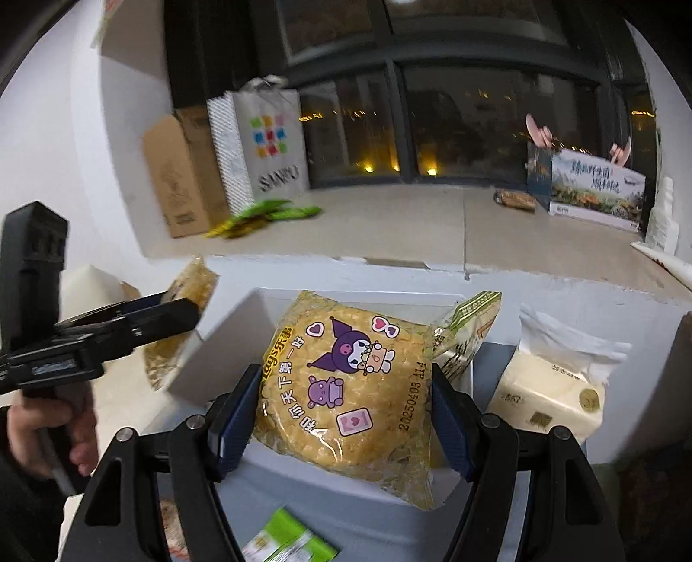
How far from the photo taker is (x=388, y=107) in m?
0.657

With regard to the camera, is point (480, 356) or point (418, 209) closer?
point (480, 356)

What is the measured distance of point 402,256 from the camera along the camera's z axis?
35.8cm

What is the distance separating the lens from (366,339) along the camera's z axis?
0.363 ft

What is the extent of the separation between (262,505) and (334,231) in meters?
0.444

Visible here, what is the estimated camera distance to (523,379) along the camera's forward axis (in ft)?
0.691

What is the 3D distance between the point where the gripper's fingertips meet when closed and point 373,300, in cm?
19.3

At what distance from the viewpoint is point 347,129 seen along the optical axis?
29.77 inches

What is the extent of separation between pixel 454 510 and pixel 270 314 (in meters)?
0.353

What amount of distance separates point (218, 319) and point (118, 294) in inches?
33.27

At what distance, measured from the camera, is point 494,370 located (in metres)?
0.311

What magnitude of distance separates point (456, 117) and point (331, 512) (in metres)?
0.911

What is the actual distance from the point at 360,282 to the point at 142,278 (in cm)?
84.7

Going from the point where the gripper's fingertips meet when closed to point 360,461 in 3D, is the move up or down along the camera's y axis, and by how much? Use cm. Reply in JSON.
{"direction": "down", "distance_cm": 2.4}

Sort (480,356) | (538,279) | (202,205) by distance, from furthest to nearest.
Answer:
(202,205)
(480,356)
(538,279)

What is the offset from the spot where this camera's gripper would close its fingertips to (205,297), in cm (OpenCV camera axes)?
(-10.5, -3.8, 5.6)

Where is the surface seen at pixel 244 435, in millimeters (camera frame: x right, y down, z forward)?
(-34, 48, 81)

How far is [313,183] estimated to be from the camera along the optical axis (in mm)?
915

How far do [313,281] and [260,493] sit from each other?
319 mm

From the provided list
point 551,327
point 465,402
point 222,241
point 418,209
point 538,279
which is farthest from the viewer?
point 222,241

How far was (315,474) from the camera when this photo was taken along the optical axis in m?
0.242

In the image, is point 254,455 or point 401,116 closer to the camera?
point 254,455

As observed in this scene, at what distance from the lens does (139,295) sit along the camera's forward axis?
2.910ft

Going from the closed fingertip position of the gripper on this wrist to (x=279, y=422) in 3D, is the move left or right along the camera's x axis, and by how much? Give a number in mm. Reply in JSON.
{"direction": "left", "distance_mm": 25}

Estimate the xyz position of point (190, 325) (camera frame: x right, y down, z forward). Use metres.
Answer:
(-0.094, 0.017, 0.148)

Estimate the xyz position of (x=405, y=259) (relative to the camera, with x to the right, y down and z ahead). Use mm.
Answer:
(88, -54, 352)

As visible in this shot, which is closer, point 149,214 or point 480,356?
point 480,356
